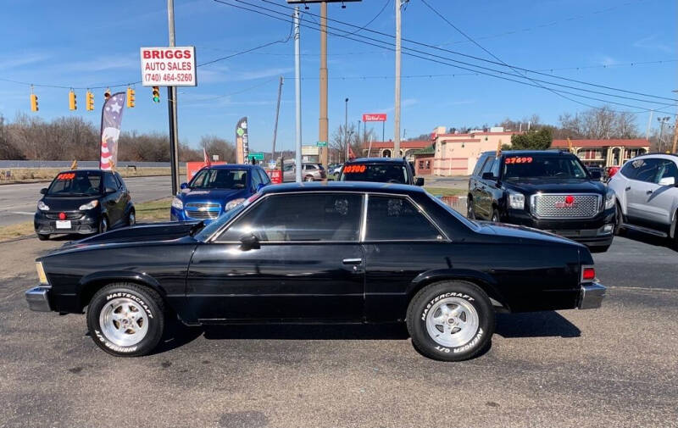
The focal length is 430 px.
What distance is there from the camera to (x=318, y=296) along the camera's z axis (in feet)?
12.2

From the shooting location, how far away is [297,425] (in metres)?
2.86

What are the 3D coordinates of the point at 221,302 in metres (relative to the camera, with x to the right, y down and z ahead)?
(-1.02, 0.76, 3.72)

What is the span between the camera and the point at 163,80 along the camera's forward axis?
1722cm

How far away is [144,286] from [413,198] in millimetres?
2501

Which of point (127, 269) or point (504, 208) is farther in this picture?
point (504, 208)

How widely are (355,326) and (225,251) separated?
1736mm

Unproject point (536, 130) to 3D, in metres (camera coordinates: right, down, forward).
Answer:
(23.78, -9.98, 51.72)

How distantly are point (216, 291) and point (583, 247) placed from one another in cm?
329

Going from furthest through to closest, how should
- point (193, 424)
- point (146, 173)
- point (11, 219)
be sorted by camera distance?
point (146, 173), point (11, 219), point (193, 424)

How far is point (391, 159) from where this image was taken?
1053cm

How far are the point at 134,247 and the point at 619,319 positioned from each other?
16.7 feet

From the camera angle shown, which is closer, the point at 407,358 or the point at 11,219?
the point at 407,358

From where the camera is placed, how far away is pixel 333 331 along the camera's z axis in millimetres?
4449

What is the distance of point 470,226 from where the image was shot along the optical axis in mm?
3932

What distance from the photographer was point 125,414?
9.84ft

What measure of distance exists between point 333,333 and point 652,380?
2727 millimetres

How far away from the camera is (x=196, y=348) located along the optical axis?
4.05 metres

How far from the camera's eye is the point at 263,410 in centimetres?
304

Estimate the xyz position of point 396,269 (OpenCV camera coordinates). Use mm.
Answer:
(490, 479, 3684)

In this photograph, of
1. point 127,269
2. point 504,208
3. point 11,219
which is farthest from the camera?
point 11,219

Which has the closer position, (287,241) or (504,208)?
(287,241)

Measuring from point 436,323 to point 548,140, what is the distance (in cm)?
5279
